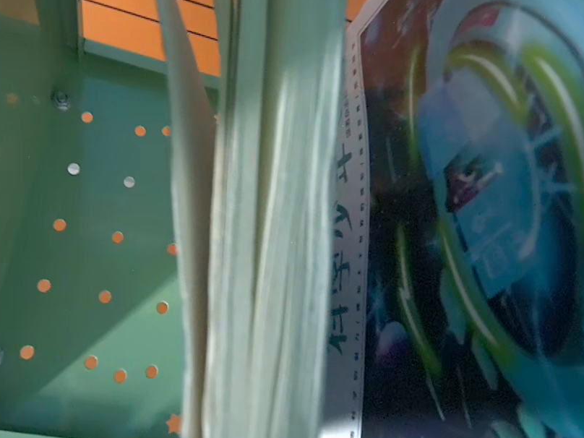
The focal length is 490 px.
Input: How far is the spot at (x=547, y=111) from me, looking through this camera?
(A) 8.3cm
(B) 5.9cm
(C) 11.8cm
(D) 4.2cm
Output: (C)
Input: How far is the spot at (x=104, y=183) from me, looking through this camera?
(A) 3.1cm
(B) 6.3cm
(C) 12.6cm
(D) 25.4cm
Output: (D)
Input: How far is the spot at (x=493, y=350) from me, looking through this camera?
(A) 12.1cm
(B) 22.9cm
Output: (A)
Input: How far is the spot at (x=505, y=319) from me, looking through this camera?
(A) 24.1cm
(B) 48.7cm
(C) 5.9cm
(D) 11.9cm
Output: (D)
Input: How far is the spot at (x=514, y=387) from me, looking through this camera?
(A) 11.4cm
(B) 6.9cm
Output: (A)
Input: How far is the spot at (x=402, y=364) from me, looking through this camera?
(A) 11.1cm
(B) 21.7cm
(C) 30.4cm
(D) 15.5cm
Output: (D)
